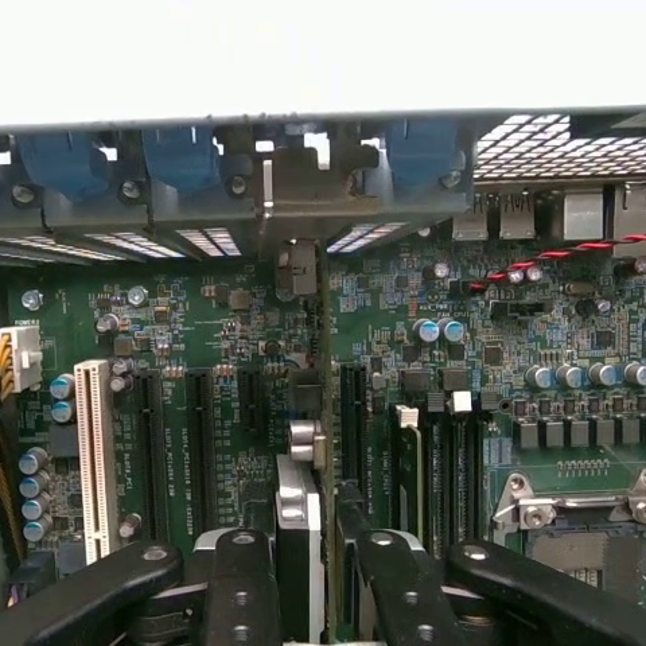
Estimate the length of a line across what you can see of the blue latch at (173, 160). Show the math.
True span ≈ 1.2 cm
Edges: (146, 163), (218, 156)
Apparent span = √((218 - 146)² + (163 - 156)²) = 72 px
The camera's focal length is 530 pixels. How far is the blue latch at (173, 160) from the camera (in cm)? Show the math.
Distance = focal length · true span / apparent span = 530 · 1.2 / 72 = 8.8 cm
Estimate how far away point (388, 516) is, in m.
0.22
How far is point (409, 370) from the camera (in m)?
0.21
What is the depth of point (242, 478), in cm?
21.6
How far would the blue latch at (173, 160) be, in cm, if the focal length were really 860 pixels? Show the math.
Distance = focal length · true span / apparent span = 860 · 1.2 / 72 = 14.3 cm
